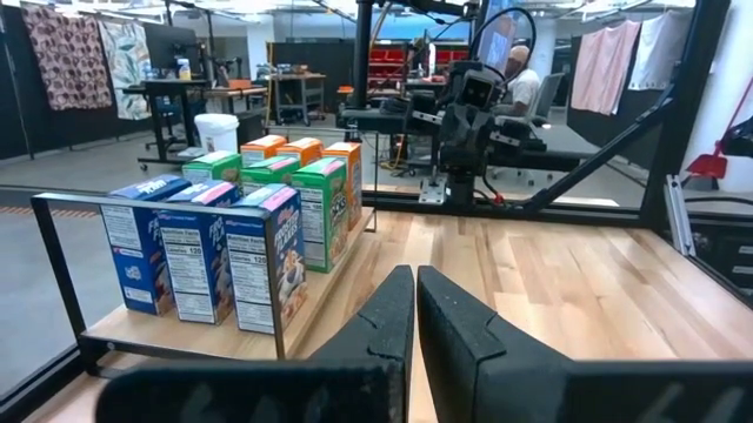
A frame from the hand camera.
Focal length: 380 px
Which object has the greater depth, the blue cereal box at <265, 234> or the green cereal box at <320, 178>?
the green cereal box

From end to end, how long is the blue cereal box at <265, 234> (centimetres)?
13 cm

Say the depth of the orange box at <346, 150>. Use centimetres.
55 cm

